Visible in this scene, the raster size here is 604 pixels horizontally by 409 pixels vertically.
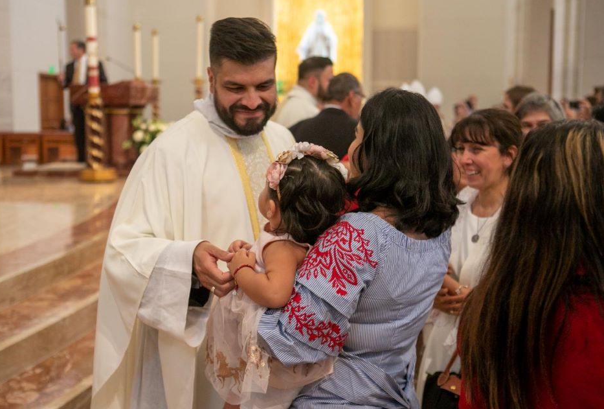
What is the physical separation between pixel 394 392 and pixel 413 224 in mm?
471

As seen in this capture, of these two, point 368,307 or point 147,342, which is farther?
point 147,342

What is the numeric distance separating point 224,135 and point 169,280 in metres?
0.73

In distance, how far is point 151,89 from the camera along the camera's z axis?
406 inches

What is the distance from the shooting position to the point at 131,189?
2.69m

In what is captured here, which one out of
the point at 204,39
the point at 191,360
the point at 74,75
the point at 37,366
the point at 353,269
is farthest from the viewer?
the point at 204,39

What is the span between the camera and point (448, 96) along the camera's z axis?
14763 millimetres

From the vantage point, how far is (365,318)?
6.30 feet

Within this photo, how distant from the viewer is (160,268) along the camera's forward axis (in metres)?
2.45

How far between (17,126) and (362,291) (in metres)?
14.1

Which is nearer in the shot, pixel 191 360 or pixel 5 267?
pixel 191 360

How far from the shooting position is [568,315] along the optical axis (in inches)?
57.6

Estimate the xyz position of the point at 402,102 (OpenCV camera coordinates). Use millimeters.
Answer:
(266, -269, 1952)

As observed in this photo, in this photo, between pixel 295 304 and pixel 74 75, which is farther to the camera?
pixel 74 75

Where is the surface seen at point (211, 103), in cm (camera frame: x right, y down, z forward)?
(-36, -40, 290)

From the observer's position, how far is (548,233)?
1.52 m

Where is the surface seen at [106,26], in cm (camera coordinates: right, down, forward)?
(-379, -345, 1433)

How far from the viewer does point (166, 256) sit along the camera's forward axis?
8.05 ft

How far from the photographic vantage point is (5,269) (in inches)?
185

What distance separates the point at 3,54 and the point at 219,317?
1331 centimetres

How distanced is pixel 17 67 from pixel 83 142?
397 centimetres

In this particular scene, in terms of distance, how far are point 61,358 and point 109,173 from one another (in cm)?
539

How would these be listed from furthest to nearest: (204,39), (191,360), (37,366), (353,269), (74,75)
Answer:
(204,39) → (74,75) → (37,366) → (191,360) → (353,269)
